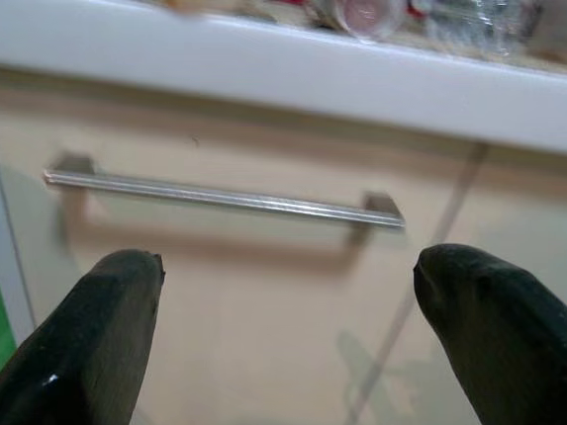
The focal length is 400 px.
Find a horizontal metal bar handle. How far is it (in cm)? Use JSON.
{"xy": [72, 172], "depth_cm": 23.2}
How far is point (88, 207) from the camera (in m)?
0.263
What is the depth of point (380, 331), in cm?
32.9
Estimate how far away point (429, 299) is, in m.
0.097
